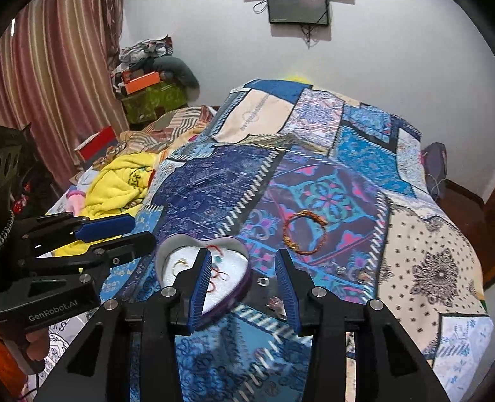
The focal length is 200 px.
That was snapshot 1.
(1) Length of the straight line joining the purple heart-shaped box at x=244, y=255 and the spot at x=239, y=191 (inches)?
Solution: approximately 5.0 inches
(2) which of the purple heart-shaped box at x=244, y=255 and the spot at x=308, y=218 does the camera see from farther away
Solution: the spot at x=308, y=218
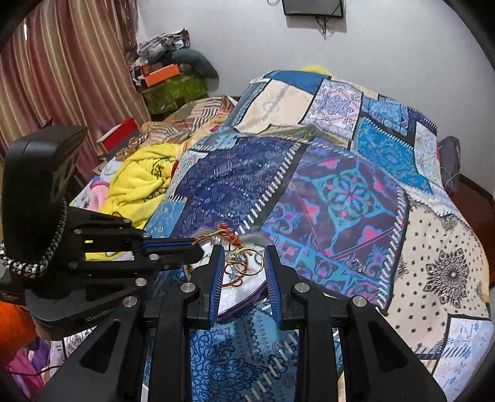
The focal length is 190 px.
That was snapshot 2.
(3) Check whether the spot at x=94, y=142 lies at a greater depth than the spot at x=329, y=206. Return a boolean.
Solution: true
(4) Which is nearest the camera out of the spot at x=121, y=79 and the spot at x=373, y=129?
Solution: the spot at x=373, y=129
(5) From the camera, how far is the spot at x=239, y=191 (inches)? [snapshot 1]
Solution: approximately 11.8 inches
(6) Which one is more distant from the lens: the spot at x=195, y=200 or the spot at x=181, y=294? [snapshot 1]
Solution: the spot at x=195, y=200
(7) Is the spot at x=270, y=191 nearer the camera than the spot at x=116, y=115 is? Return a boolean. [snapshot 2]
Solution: true
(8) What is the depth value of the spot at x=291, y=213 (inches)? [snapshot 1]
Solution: approximately 10.6 inches
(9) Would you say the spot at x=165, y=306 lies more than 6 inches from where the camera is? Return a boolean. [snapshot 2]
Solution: false
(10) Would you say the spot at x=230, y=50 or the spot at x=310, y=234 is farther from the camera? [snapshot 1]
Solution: the spot at x=230, y=50
